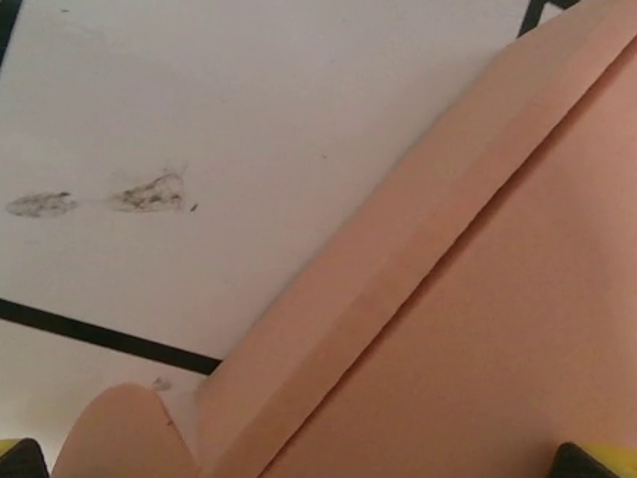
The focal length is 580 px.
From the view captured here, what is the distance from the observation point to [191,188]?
0.115 m

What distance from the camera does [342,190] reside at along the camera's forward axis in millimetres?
123

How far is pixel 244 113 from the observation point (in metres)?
0.117

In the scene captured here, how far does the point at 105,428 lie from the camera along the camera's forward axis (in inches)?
4.07

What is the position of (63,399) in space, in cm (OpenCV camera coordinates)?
(-5.0, 3.2, 11.2)

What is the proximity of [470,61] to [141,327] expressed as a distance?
0.089m

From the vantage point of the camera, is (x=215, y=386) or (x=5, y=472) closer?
(x=5, y=472)

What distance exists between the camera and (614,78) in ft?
0.299

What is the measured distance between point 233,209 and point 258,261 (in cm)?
1.2

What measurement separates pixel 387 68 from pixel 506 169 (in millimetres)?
45

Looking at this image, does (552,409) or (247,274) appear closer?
(552,409)

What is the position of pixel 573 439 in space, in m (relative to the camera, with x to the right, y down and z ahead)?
(0.042, 0.033, 0.097)

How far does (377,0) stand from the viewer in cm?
12.2

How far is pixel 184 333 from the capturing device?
117mm

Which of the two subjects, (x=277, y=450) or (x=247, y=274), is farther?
(x=247, y=274)

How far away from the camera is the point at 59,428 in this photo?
0.112 metres

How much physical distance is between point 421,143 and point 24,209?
80 millimetres

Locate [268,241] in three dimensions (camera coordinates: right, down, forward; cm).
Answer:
(-1.0, 0.1, 12.0)

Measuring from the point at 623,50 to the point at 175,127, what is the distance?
78 millimetres

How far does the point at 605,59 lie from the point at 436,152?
0.102ft

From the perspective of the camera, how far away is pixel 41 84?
0.107m
